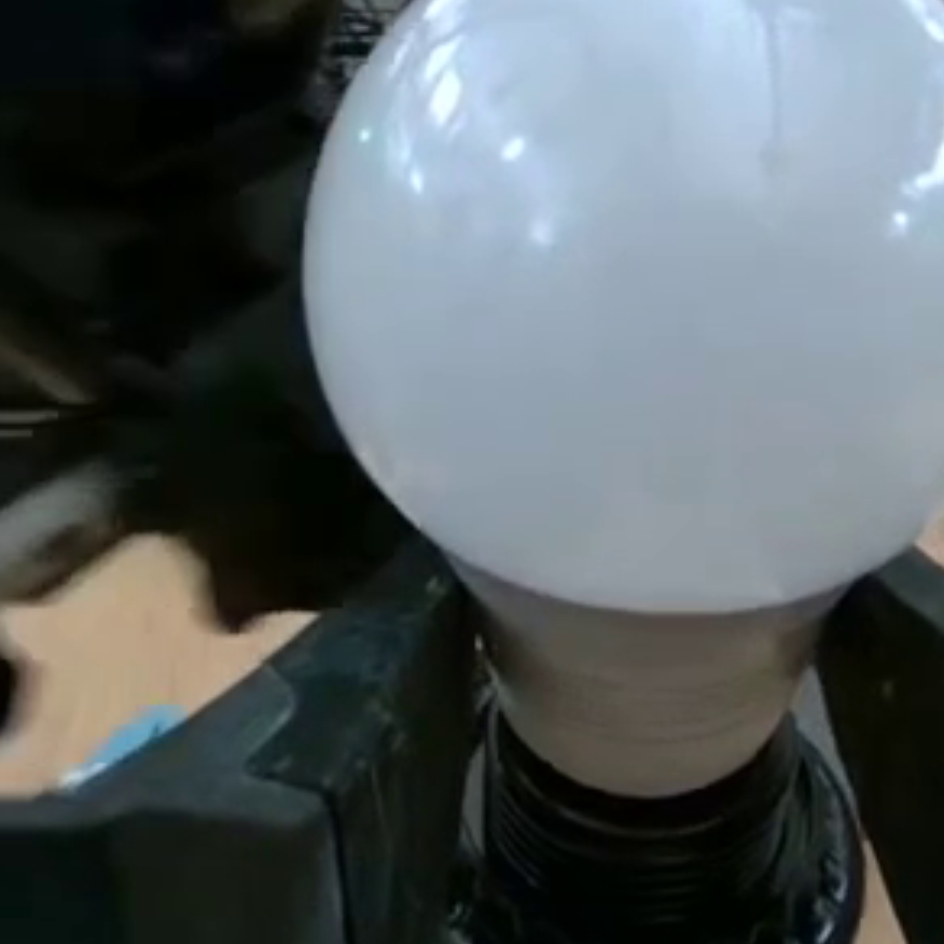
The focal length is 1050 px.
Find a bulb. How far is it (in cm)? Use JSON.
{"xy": [674, 224], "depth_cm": 6.3}
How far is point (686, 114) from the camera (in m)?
0.063
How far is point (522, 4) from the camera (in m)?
0.067
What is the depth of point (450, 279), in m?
0.067
